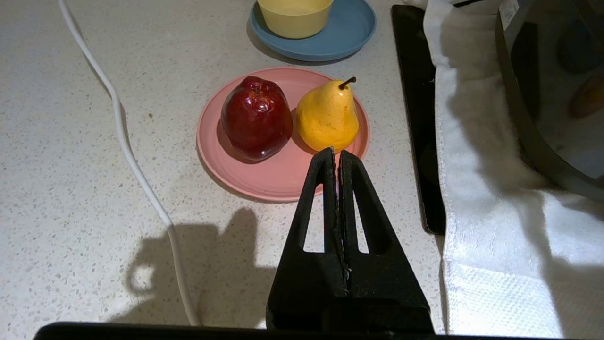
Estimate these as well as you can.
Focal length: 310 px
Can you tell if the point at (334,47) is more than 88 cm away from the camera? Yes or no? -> No
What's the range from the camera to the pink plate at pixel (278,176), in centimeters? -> 35.6
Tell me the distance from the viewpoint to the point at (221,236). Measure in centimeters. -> 32.4
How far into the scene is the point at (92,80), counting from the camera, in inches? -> 17.1
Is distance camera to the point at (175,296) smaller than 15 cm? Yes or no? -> No
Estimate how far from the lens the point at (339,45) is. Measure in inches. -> 19.0
